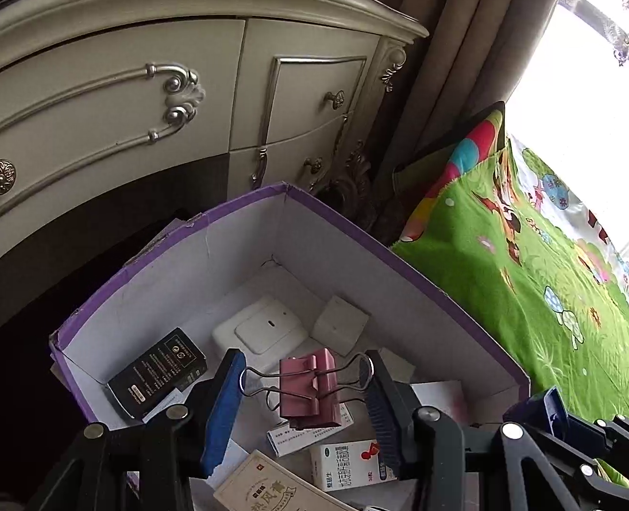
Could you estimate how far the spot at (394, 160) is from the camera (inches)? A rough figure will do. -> 23 in
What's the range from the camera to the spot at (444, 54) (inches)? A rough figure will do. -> 16 in
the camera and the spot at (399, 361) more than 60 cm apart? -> nope
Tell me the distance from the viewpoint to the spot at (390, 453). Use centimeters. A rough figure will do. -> 7 cm
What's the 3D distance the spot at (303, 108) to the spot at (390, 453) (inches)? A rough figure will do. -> 14 in
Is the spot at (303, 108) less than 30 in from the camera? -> yep
